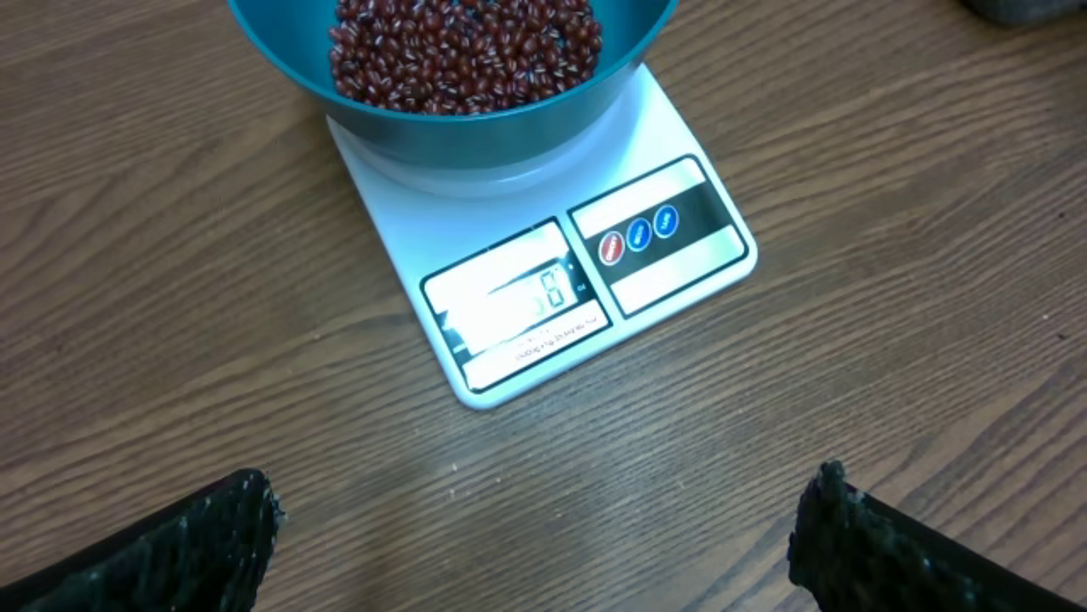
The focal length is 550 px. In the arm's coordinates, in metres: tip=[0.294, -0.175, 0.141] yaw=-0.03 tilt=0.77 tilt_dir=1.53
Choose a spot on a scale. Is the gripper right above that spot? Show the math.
Scale: pixel (561, 247)
Where the gripper would land: (536, 494)
Offset right in the picture: about 0.009 m
Offset up in the picture: about 0.105 m
Picture right, in the arm's axes = (cos(yaw), sin(yaw)) = (cos(-0.03), sin(-0.03)) = (1.000, -0.030)
Picture up, in the arm's axes = (-sin(yaw), cos(yaw)) = (0.030, 1.000)
Move = offset right * picture right + offset up * picture up = 0.009 * (1.000, -0.030) + 0.105 * (0.030, 1.000) = (0.012, 0.105) m
Target = tip + move = (0.294, -0.175) + (0.012, 0.105) = (0.306, -0.070) m
Distance to move = sqrt(0.012^2 + 0.105^2) = 0.106 m
Lined up (within 0.02 m)? 0.106 >= 0.02, so no
